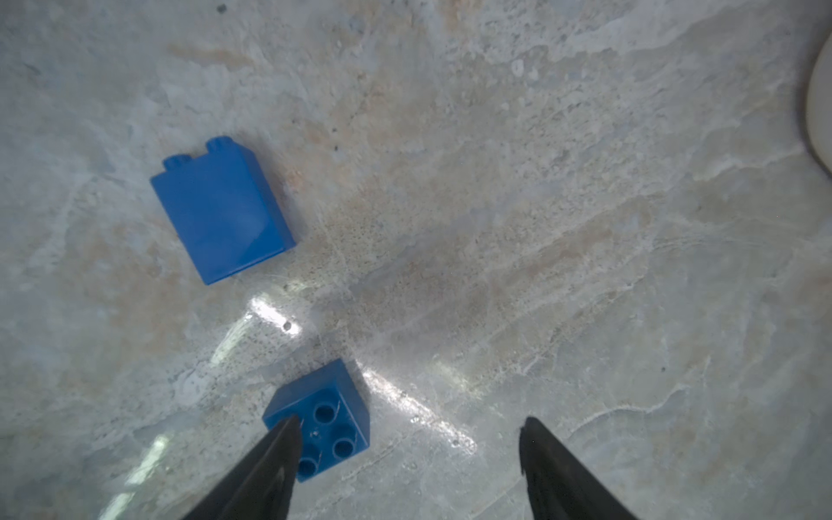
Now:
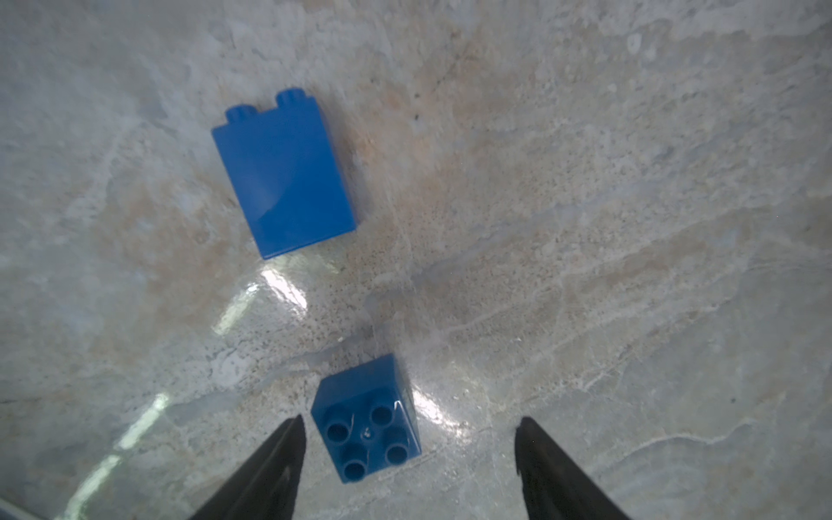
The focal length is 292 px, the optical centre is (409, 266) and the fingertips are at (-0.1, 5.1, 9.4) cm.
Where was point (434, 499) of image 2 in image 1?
[397, 493]
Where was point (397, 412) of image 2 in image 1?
[341, 410]
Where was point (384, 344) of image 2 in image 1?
[331, 351]
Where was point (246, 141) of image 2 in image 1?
[181, 185]
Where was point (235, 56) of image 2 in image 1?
[170, 113]
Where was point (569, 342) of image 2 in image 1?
[502, 331]
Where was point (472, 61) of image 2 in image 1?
[379, 96]
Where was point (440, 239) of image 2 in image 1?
[371, 251]
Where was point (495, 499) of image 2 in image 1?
[455, 487]
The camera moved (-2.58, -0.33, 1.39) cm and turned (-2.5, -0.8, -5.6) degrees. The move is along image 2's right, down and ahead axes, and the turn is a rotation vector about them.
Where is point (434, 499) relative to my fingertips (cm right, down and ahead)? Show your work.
Same point in image 1: (397, 493)
Lens distortion: small
With the camera's turn undone = (397, 493) rotated by (2.5, 0.8, 5.6) degrees = (381, 471)
Disparity in x = 381 - 434 = -53 px
Pixels from centre = 381 - 409 = -28 px
Depth = (focal length × move right - pixels from centre × move ahead) / disparity = (292 × (-2.58) - (-28) × 1.39) / (-53) = (-753.36 - (-38.92)) / (-53) = -714.44 / (-53) = 13.5 cm
Right of the camera ≈ 1.2 cm
Down from the camera ≈ 10.1 cm
Offset = (right, down, depth) - fingertips = (1.2, 10.1, 13.5) - (-0.1, 5.1, 9.4) = (1.3, 5.0, 4.1) cm
If I closed now, would that point be between the fingertips? no
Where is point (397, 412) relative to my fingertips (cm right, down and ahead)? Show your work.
Same point in image 1: (341, 410)
Lens distortion: small
With the camera's turn undone = (341, 410) rotated by (2.5, 0.8, 5.6) degrees = (334, 387)
Disparity in x = 334 - 397 = -63 px
Pixels from centre = 334 - 409 = -75 px
Depth = (focal length × move right - pixels from centre × move ahead) / disparity = (292 × (-2.58) - (-75) × 1.39) / (-63) = (-753.36 - (-104.25)) / (-63) = -649.11 / (-63) = 10.3 cm
Right of the camera ≈ -0.4 cm
Down from the camera ≈ 4.8 cm
Offset = (right, down, depth) - fingertips = (-0.4, 4.8, 10.3) - (-0.1, 5.1, 9.4) = (-0.3, -0.3, 0.9) cm
If I closed now, would that point be between the fingertips? maybe
